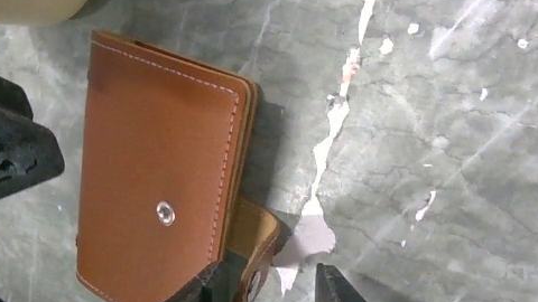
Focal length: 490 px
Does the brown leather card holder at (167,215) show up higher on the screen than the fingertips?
Yes.

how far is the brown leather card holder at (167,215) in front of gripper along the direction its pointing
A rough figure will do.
Looks like 3 centimeters.

